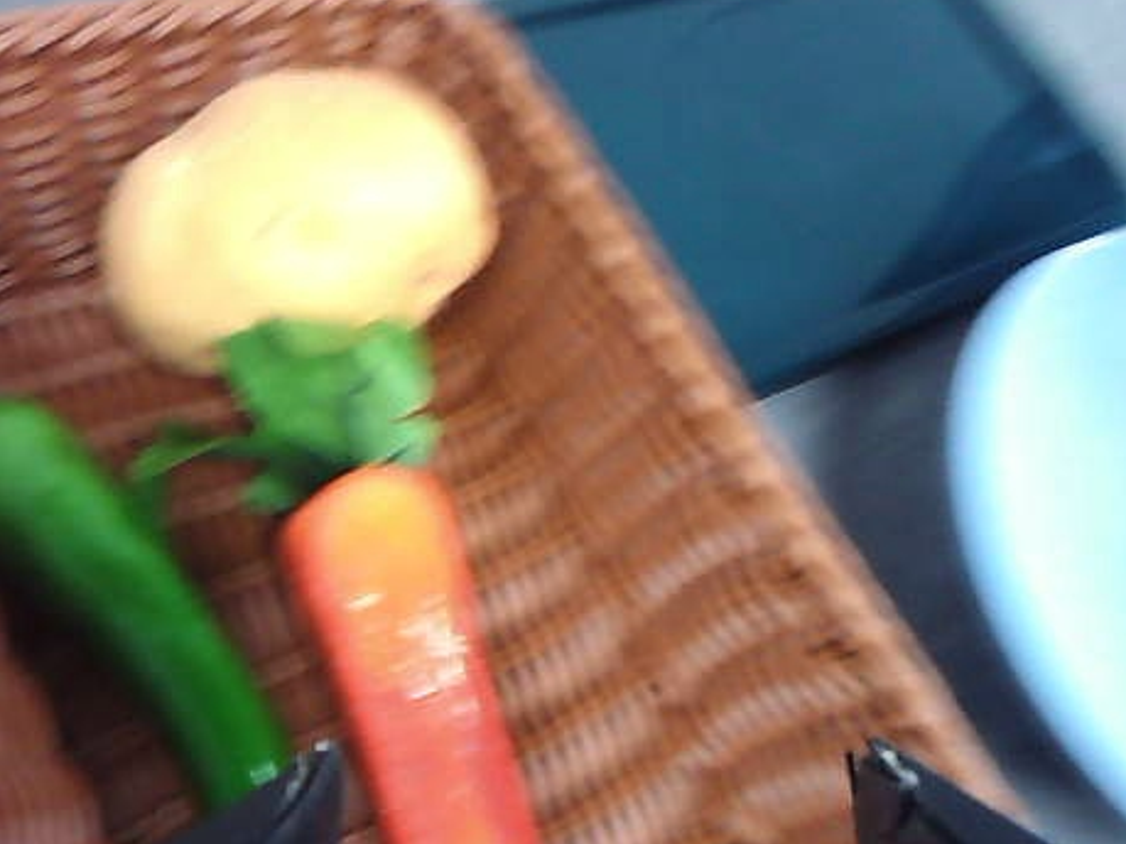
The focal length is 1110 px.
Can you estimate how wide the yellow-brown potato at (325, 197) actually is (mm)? Around 60 mm, I'd say.
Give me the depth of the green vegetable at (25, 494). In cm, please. It's 23.4 cm away.
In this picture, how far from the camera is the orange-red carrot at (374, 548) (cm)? Looks like 24.3 cm.
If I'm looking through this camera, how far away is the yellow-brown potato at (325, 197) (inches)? The yellow-brown potato at (325, 197) sits about 9.9 in away.
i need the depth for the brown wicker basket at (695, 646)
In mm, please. Somewhere near 278 mm.
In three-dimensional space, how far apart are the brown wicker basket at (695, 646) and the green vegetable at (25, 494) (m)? Roughly 0.154 m in a straight line.
